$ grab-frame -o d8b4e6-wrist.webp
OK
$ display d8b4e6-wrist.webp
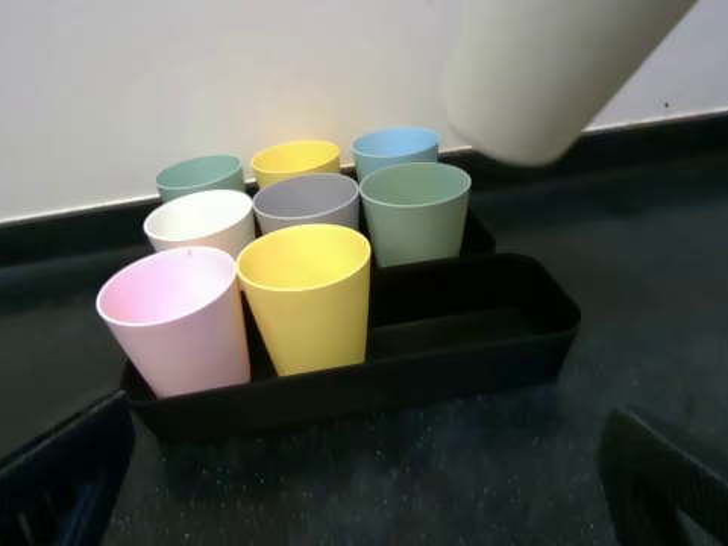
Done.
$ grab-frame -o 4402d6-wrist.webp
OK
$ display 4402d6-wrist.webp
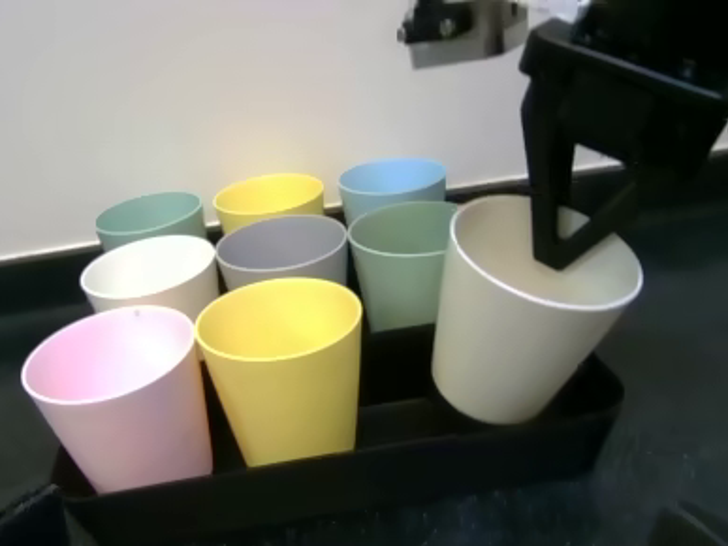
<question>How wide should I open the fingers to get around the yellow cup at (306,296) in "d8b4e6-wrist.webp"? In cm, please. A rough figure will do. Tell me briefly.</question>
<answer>roughly 7cm</answer>
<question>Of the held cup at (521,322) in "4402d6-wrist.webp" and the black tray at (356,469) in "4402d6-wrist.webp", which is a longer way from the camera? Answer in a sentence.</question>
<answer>The black tray is further.</answer>
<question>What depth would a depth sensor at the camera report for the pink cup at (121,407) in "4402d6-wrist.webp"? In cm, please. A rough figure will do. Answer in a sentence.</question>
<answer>The pink cup at (121,407) in "4402d6-wrist.webp" sits about 25cm away.</answer>
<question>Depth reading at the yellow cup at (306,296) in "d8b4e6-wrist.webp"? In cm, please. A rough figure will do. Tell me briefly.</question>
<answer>About 25cm.</answer>
